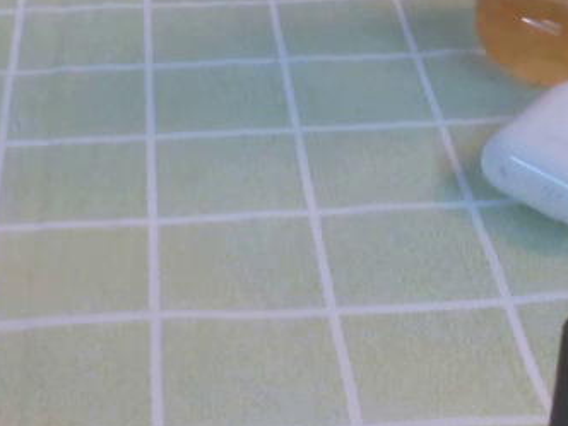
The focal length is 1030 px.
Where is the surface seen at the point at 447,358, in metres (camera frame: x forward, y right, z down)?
(0.264, 0.041, 0.037)

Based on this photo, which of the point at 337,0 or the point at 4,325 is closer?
the point at 4,325

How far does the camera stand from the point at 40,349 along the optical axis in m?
0.263

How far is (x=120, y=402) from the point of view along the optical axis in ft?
0.826

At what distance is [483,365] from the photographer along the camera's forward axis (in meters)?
0.263

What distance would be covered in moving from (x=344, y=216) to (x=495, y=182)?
0.045 m

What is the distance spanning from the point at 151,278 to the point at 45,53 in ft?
0.378

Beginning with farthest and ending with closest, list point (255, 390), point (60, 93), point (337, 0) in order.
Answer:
point (337, 0) → point (60, 93) → point (255, 390)

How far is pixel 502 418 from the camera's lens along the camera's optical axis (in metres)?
0.251

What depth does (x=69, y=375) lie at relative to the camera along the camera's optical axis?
0.257 metres

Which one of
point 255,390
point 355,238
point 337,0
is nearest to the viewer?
point 255,390

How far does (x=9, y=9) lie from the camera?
376 millimetres

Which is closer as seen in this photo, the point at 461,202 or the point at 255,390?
the point at 255,390

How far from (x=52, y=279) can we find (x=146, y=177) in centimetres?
4.8

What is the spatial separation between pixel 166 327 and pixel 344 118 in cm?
10.1

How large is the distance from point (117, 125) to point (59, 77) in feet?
0.111

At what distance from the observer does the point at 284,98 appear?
34.0 centimetres

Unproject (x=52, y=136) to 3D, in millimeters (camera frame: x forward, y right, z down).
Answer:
(325, -74, -24)

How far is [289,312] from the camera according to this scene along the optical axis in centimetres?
27.3

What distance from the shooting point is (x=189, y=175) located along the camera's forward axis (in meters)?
0.312

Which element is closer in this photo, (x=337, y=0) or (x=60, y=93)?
(x=60, y=93)

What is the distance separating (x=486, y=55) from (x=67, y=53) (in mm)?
146

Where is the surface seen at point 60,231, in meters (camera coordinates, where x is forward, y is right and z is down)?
(0.293, -0.064, 0.005)
